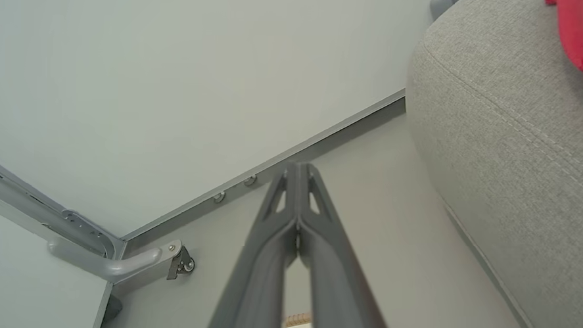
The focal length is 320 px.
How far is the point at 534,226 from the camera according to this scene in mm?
217

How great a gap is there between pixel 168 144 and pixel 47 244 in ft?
1.074

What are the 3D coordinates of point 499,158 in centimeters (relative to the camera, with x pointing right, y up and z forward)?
(15.5, 0.4, 24.0)

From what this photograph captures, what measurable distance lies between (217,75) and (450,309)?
546 mm

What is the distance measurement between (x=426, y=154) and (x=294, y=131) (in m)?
0.378

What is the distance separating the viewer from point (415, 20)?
0.596 meters

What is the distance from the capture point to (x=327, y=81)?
654 millimetres

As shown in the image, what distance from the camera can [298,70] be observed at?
63.0 centimetres

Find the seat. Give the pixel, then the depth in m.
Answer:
[557,159], 0.199 m

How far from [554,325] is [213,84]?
0.588 meters

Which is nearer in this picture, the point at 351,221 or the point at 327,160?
the point at 351,221

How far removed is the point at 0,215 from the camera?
0.609 meters

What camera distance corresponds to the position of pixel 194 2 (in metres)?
0.526

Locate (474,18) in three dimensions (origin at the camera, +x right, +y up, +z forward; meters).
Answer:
(0.174, 0.137, 0.296)

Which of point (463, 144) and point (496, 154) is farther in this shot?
point (463, 144)

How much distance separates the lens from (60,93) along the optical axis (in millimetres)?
592

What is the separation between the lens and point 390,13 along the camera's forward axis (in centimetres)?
58.1

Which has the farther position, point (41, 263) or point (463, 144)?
point (41, 263)
